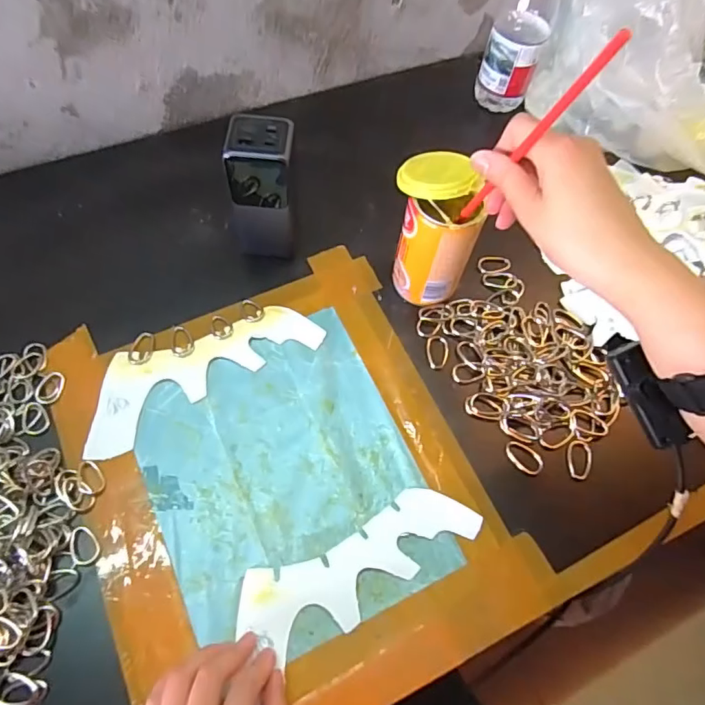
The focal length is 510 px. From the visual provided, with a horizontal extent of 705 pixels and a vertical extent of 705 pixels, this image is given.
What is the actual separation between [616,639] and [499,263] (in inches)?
39.27

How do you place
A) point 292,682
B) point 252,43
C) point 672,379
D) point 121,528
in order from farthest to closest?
point 252,43
point 121,528
point 292,682
point 672,379

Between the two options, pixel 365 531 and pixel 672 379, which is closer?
pixel 672 379

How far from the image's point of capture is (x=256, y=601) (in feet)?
1.221

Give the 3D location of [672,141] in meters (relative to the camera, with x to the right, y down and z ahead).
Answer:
(0.346, -0.228, 0.554)

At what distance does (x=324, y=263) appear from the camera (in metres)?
0.513

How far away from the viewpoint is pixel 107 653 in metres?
0.357

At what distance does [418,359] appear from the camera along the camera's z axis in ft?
1.554

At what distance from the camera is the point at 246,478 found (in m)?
0.415

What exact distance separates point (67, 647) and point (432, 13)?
721 millimetres

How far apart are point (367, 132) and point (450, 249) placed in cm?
26.3

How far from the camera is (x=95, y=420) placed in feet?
1.403

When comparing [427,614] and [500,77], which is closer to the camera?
[427,614]

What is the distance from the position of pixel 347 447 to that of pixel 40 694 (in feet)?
0.882

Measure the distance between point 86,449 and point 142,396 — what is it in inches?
2.35

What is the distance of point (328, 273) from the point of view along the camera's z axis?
0.506 meters

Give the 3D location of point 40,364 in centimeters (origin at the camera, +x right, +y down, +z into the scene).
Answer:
(-27.3, 1.0, 44.8)

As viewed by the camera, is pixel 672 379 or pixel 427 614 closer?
pixel 672 379

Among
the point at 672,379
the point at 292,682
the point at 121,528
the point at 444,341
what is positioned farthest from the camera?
the point at 444,341

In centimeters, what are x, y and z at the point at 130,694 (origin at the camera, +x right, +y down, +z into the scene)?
(-15.0, 23.2, 34.8)

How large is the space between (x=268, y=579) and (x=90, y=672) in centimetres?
13.2

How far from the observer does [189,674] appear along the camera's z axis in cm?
32.0

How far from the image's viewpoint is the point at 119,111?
548 millimetres
